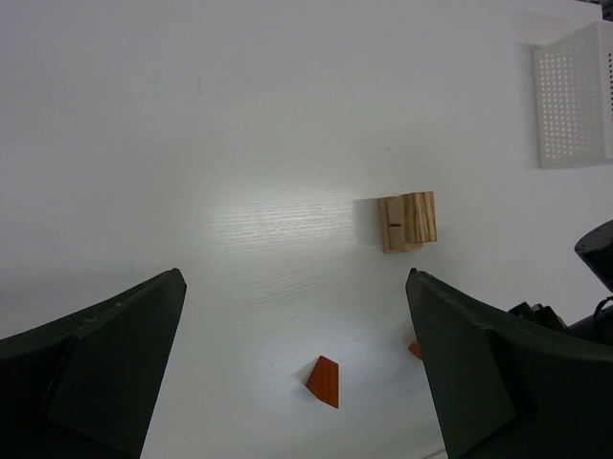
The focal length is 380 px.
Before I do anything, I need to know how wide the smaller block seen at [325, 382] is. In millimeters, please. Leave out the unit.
39
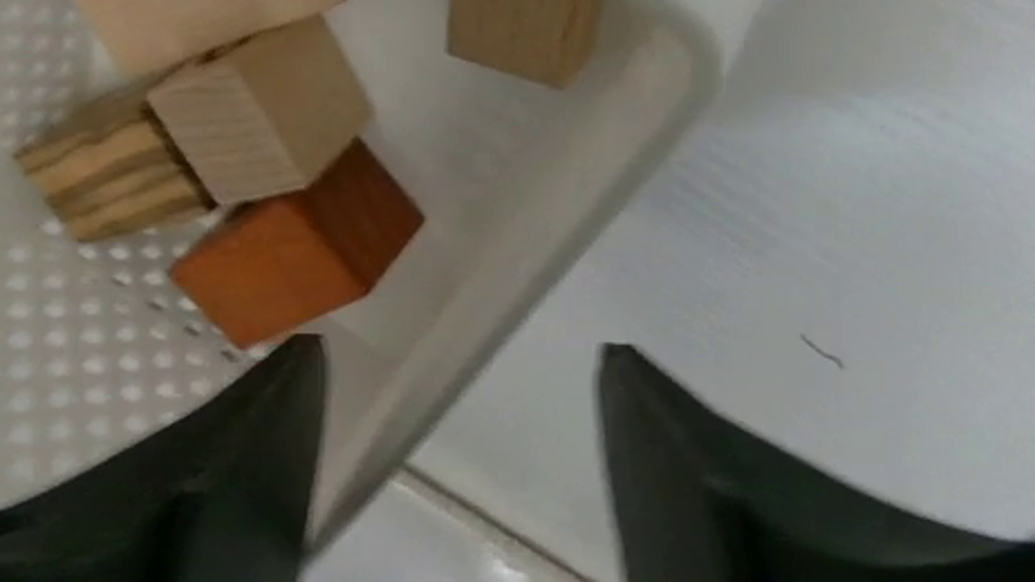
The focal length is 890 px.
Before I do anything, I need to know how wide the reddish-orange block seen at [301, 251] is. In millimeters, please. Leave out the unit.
31
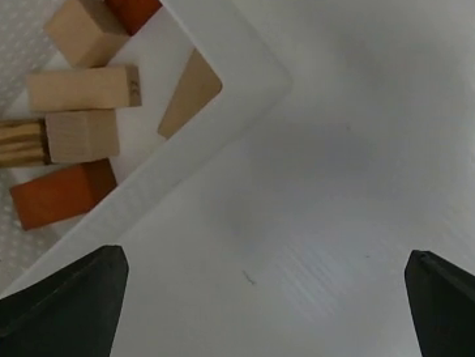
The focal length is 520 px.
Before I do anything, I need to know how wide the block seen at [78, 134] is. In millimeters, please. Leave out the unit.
42
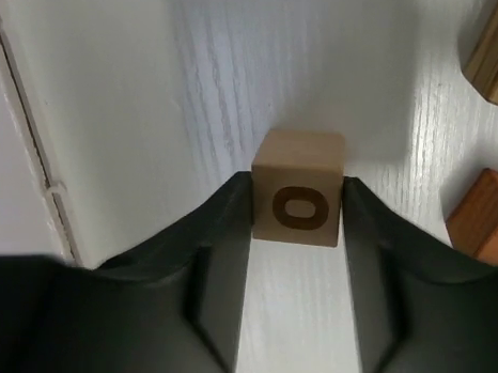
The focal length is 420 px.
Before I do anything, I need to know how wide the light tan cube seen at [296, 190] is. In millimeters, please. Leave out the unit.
28
